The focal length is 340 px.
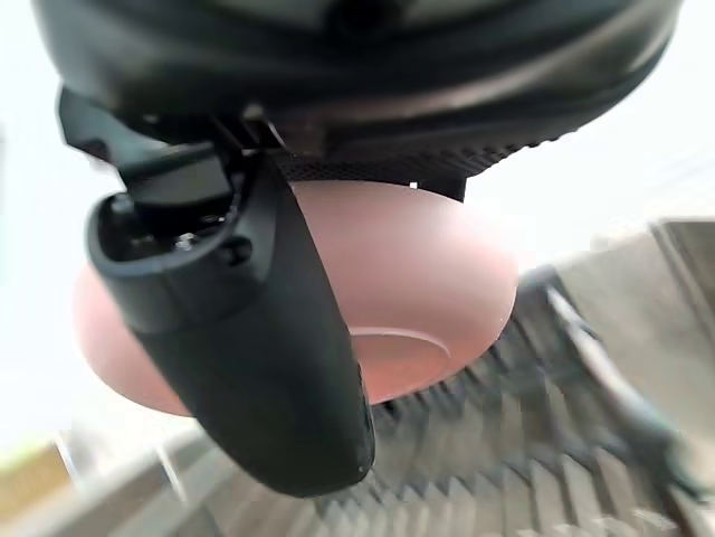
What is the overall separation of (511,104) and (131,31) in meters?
0.049

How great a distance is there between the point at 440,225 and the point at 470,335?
1.63 inches

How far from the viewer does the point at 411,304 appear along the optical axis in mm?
98

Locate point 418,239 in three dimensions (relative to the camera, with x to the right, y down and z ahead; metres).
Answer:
(0.016, -0.009, 0.095)

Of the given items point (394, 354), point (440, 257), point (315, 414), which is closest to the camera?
point (315, 414)

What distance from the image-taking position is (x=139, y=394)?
4.92 inches

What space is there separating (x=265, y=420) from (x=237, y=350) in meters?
0.018

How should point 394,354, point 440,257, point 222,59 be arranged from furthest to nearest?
point 394,354 → point 440,257 → point 222,59

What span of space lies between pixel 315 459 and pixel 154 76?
0.073 meters

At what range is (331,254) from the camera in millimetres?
91

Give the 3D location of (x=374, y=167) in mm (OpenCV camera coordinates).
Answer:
(3, -26, 84)

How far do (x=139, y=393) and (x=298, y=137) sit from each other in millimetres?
119

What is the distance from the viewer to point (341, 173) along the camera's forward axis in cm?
8.4

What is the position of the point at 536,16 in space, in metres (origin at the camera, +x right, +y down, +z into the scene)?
(0.021, -0.031, 0.041)

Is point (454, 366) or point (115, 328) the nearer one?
point (115, 328)

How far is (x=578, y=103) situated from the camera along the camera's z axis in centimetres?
5.0

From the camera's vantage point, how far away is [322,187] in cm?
8.8

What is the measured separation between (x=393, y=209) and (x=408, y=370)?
0.242ft

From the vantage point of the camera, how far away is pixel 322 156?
0.060m

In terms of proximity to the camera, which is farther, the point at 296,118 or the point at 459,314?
the point at 459,314

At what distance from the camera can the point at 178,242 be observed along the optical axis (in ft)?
0.170

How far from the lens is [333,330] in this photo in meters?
0.067

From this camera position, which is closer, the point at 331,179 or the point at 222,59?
the point at 222,59
